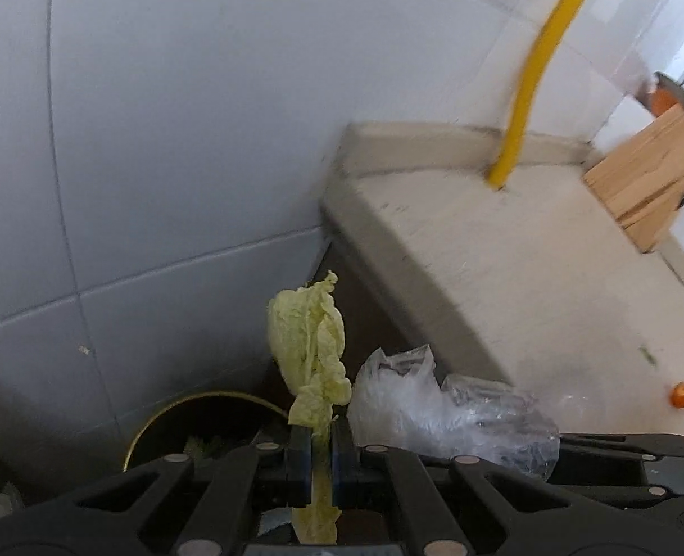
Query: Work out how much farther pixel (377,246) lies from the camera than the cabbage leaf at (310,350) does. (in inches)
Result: 6.7
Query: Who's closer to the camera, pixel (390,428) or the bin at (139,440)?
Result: pixel (390,428)
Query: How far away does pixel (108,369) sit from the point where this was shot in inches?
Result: 13.1
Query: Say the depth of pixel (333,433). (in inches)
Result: 4.7
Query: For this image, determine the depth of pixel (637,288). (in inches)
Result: 16.7
